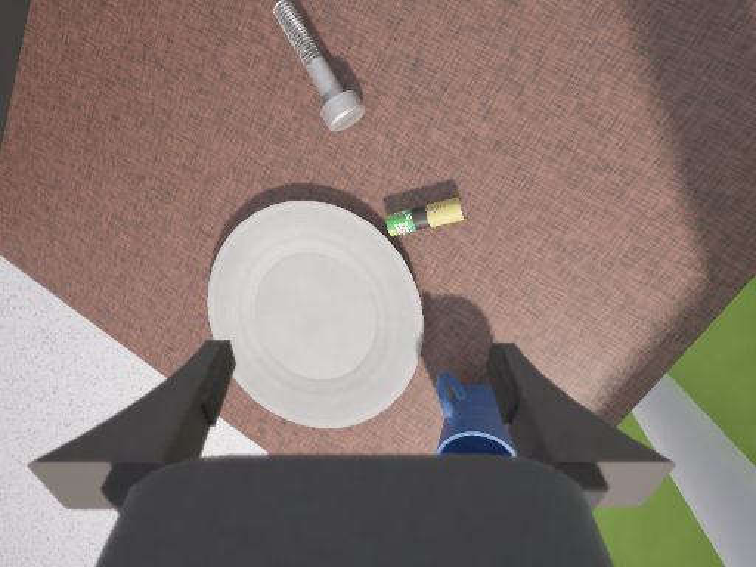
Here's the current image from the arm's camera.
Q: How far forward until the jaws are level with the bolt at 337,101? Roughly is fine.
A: 29cm
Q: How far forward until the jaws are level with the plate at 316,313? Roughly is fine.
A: 25cm
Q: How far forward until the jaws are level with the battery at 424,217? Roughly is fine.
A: 25cm
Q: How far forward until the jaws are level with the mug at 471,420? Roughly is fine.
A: 12cm
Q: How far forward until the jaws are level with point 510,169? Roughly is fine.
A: 26cm
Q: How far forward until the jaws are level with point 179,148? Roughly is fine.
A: 37cm
